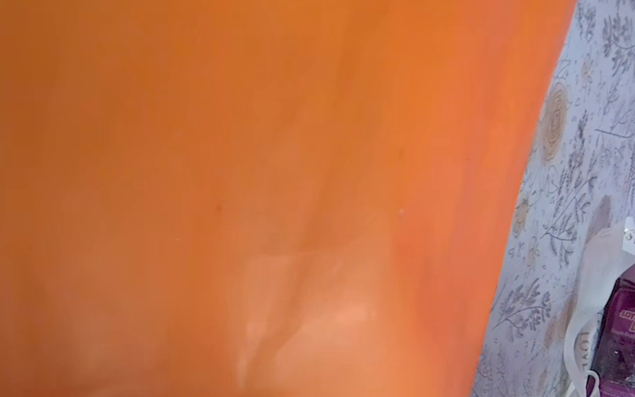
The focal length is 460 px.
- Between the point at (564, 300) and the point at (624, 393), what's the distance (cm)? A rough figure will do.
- 22 cm.
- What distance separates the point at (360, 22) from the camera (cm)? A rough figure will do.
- 7 cm.
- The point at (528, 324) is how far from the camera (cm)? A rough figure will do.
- 29 cm.
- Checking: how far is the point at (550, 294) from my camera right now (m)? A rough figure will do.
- 0.32 m.
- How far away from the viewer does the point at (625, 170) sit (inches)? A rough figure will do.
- 17 in.
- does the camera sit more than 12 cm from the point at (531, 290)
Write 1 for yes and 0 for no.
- 1
